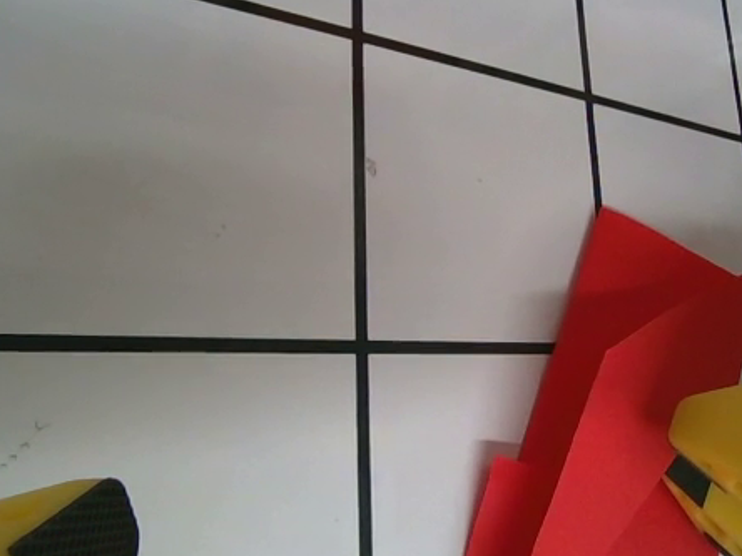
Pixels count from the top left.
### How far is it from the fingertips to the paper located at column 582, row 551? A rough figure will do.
approximately 0.13m

